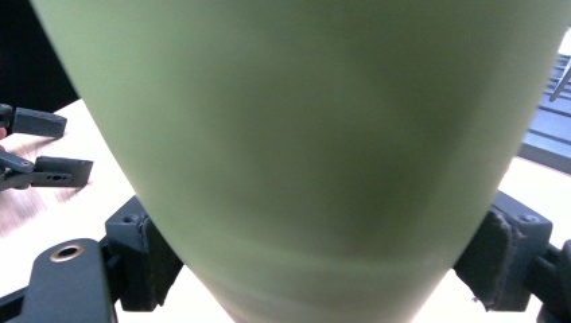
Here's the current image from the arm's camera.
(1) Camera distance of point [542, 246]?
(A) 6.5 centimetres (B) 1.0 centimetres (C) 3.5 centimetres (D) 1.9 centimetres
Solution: A
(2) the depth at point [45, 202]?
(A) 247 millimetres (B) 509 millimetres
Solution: A
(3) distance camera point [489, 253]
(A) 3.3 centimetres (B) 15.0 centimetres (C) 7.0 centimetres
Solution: C
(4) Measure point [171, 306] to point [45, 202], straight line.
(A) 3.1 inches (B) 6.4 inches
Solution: B
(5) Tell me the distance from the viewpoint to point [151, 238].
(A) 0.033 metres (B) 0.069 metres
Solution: B
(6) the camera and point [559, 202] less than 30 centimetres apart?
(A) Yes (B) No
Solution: A
